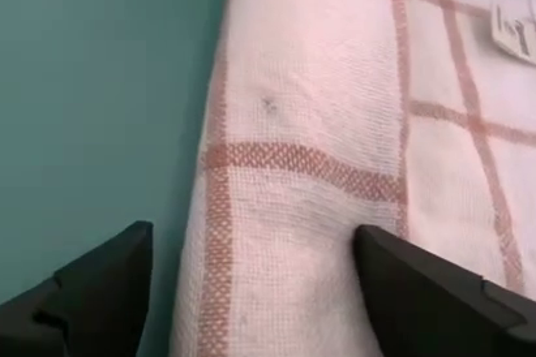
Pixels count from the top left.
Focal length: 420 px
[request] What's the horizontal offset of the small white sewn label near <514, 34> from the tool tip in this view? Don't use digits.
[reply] Right: one hundred six millimetres
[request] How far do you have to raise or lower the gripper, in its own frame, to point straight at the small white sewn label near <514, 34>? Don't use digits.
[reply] Up: fifty millimetres
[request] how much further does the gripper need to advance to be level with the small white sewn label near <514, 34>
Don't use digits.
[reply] Seventy-five millimetres
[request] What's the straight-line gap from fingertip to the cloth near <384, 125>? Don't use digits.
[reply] Fifty-one millimetres
